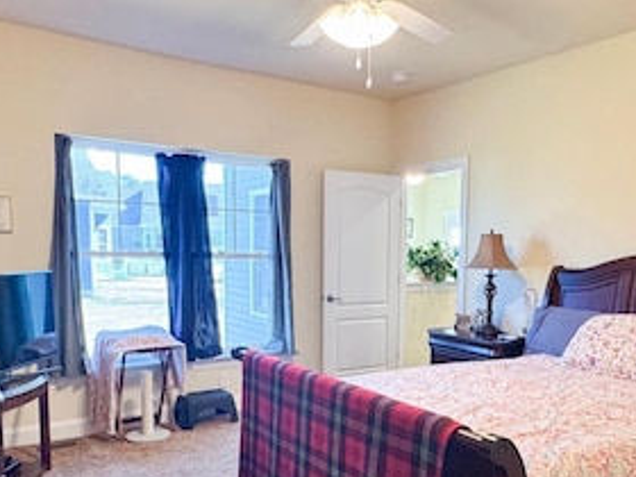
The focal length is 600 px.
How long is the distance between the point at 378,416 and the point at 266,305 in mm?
3337

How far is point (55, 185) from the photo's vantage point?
420 centimetres

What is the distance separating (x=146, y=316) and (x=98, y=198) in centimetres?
94

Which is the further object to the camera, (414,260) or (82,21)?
(414,260)

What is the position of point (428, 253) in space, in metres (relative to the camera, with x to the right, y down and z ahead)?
(1.17, 0.19, 6.18)

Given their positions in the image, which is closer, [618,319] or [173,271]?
[618,319]

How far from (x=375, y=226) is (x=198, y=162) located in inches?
63.2

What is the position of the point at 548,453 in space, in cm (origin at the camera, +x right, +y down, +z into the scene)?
(72, 67, 174)

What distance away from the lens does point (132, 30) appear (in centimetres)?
407

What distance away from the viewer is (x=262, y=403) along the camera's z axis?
8.56 feet

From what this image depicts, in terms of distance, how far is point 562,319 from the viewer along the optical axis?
3.69 m

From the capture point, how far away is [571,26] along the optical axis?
144 inches

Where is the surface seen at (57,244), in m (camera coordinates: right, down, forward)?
(-1.72, 0.07, 4.20)

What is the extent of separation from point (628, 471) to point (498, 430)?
431mm

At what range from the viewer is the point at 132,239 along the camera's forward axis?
15.3 feet

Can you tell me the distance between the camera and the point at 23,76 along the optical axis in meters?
4.15

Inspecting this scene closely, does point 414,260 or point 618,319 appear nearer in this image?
point 618,319

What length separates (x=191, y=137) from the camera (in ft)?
15.4

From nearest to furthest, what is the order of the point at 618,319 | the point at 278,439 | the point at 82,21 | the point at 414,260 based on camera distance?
1. the point at 278,439
2. the point at 618,319
3. the point at 82,21
4. the point at 414,260

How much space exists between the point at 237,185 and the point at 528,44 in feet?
8.09

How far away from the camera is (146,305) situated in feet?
15.5

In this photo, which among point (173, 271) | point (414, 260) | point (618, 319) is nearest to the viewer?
point (618, 319)

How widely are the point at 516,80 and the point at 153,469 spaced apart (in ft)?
12.0
